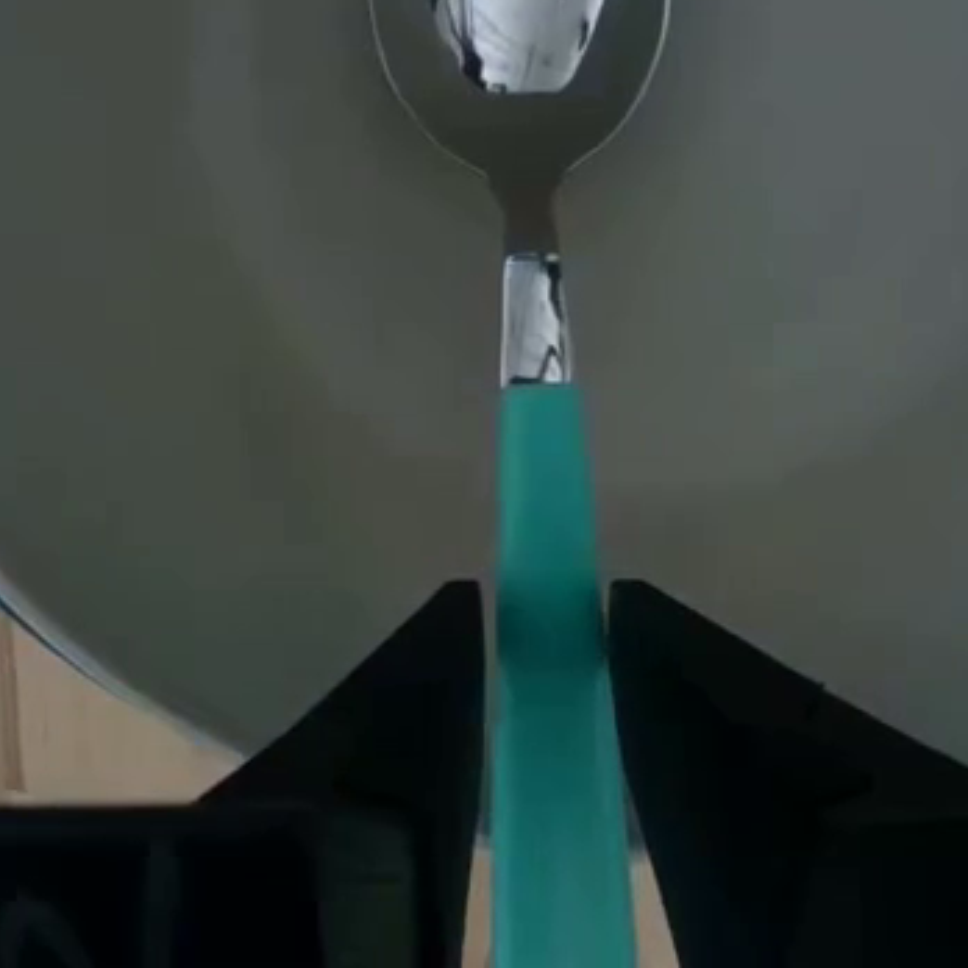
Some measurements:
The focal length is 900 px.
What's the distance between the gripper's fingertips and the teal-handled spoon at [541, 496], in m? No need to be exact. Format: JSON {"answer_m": 0.02}
